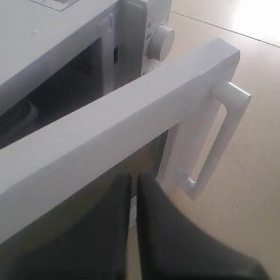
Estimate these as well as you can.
(1) From where this photo was taken, how far away is pixel column 272, row 152? (in cm) Just the number.
Solution: 51.3
(2) How far away does pixel column 239, row 229 sit from the point where this was shot? (in cm) Just the number.
Solution: 42.3
(3) Looking at this photo, what's the depth of pixel column 151, row 16? (in cm) Just the number.
Solution: 32.4
(4) Compute the depth of pixel column 27, row 58 in camera coordinates. (in cm) Just the number.
Solution: 22.7
(5) how much further back is pixel column 170, row 45 compared to pixel column 48, row 51
(in cm) Just the number.
Solution: 14.1
(6) please estimate depth for pixel column 10, row 10
(in cm) Just the number.
Solution: 26.5
(7) how far between pixel column 48, row 51 and pixel column 10, row 10
(in cm) Just the number.
Solution: 7.0
